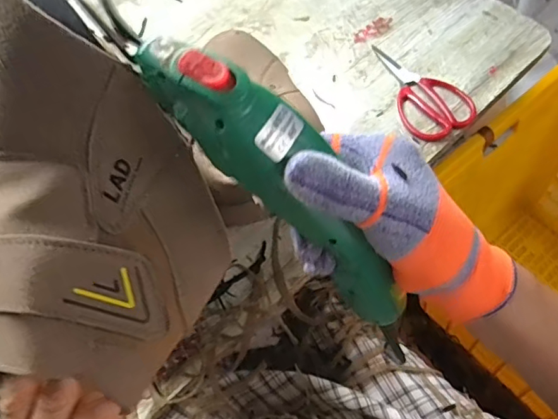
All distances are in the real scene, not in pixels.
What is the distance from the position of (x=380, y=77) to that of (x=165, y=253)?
535 mm

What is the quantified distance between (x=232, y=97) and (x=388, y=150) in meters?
0.088

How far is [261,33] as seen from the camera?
0.804 meters

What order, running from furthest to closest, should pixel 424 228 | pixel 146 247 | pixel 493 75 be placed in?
pixel 493 75 → pixel 146 247 → pixel 424 228

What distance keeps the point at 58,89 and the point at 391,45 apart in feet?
2.002

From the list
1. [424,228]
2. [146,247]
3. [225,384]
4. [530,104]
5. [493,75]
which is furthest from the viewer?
[530,104]

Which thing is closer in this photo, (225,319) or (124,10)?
(225,319)

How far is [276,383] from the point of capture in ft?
1.747

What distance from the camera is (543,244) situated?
1.121 meters

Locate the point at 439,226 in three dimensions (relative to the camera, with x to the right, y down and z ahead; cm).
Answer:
(8.4, 0.9, 25.3)

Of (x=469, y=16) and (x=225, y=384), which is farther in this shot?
(x=469, y=16)

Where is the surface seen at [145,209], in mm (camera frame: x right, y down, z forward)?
(-67, 1, 276)

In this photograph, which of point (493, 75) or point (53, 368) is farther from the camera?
point (493, 75)

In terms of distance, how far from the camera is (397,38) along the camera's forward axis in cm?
76.5

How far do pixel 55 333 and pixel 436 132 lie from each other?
532mm

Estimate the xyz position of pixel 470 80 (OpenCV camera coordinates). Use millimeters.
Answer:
(277, -185, 713)

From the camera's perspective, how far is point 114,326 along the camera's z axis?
270 millimetres

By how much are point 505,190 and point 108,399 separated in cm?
102.2

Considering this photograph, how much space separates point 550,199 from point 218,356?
0.935 metres

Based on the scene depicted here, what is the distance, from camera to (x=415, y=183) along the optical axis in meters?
0.257

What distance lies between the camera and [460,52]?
748mm

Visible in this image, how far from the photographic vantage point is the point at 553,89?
0.903 meters

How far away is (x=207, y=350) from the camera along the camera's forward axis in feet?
1.716
